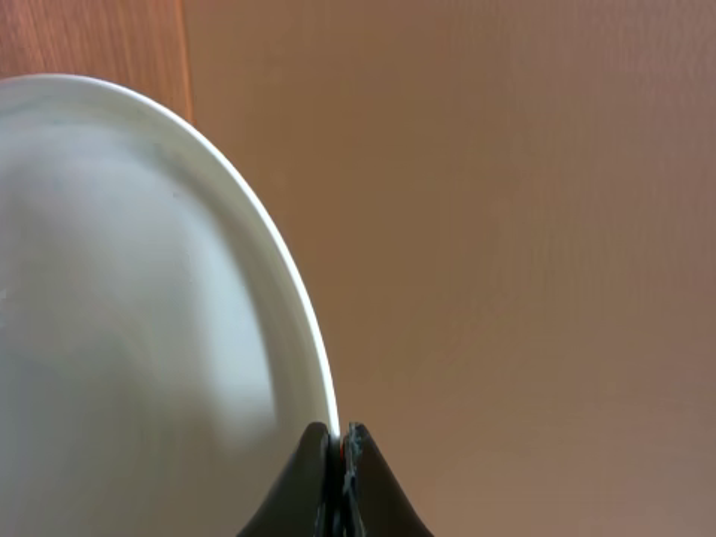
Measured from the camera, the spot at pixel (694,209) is 15.7 inches away.
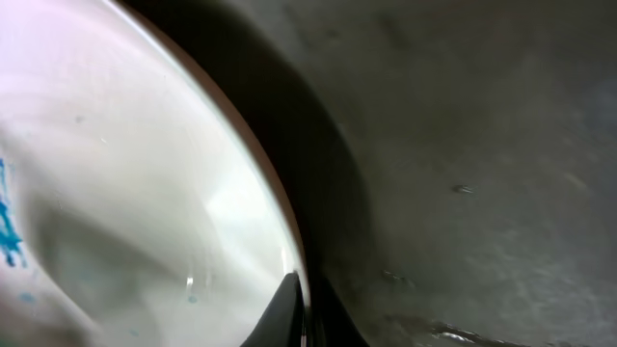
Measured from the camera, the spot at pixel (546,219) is 2.9 inches away.
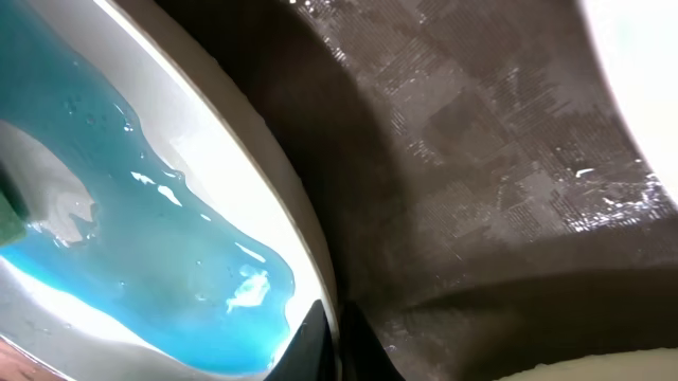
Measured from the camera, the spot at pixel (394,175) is 2.9 inches away.
